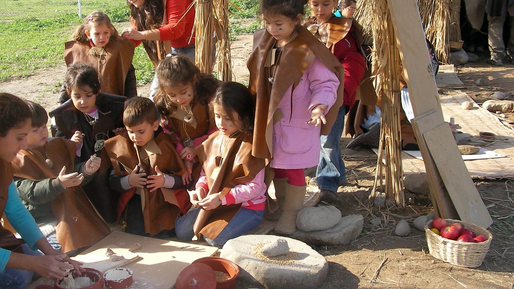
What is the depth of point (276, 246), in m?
2.883
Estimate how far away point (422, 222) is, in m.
3.398
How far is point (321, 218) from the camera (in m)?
3.281
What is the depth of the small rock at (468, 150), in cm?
473.0
